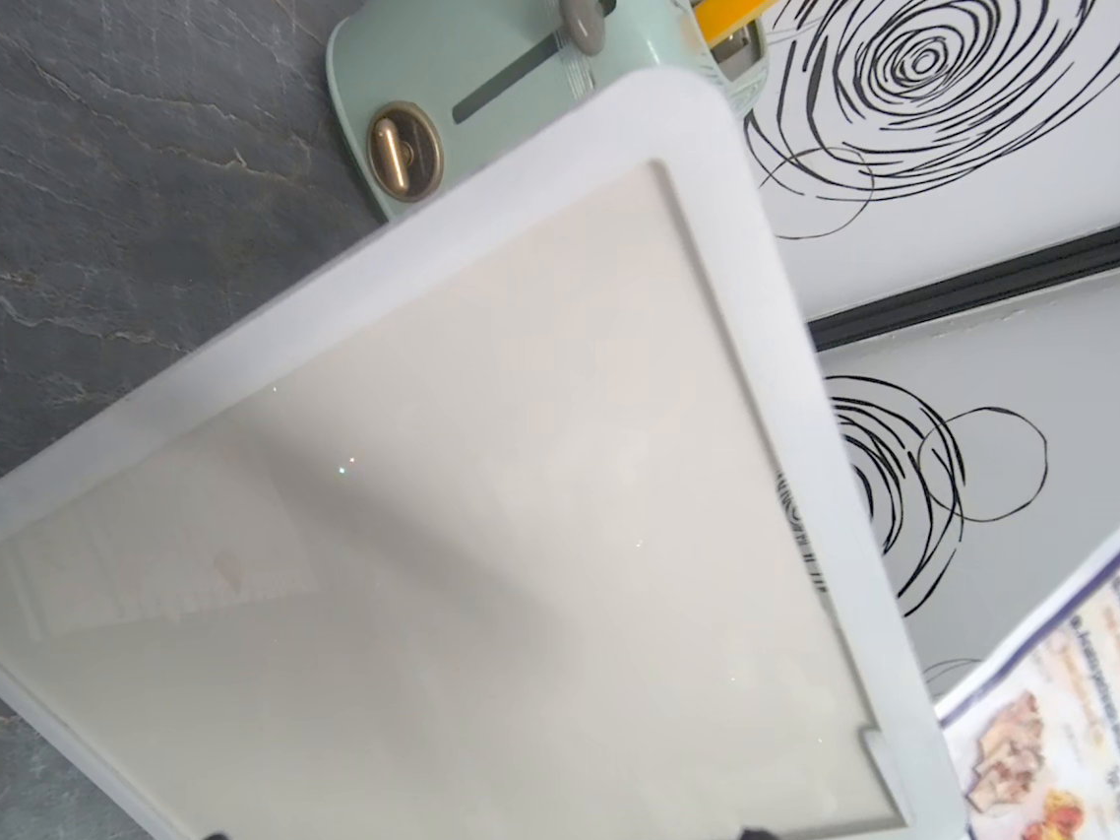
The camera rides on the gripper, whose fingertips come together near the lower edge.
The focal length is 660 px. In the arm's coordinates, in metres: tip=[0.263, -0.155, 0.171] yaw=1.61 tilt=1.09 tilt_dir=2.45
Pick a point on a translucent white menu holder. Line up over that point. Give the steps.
Translucent white menu holder: pixel (396, 598)
Spot straight below the gripper: (77, 750)
Offset right in the image ≈ 0.016 m
Offset up in the image ≈ 0.034 m
Image right, in the arm's axes = (cos(yaw), sin(yaw)) = (cos(1.61), sin(1.61)) = (-0.039, 0.999)
Image up, in the arm's axes = (-sin(yaw), cos(yaw)) = (-0.999, -0.039)
Move = offset right * image right + offset up * image up = 0.016 * (-0.039, 0.999) + 0.034 * (-0.999, -0.039) = (-0.035, 0.015) m
Goal = tip + move = (0.263, -0.155) + (-0.035, 0.015) = (0.228, -0.140) m
Length of the move = sqrt((-0.035)^2 + 0.015^2) = 0.038 m
Lined up before moving (within 0.02 m)? 0.038 >= 0.02, so no
